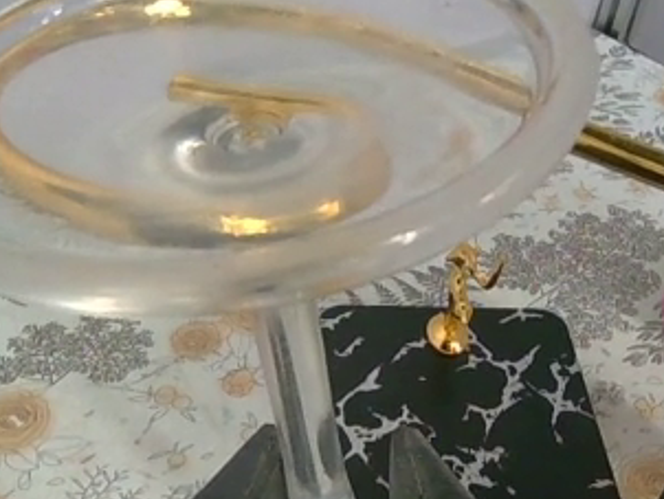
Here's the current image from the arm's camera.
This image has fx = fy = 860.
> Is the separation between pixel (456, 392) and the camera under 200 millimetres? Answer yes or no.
no
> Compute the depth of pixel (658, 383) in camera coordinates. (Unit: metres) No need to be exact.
0.47 metres
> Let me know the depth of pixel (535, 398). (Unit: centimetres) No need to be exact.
43 centimetres
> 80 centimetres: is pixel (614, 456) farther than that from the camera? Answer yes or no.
no
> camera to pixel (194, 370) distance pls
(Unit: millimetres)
456 millimetres
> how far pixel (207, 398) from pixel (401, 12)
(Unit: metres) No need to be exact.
0.34 metres
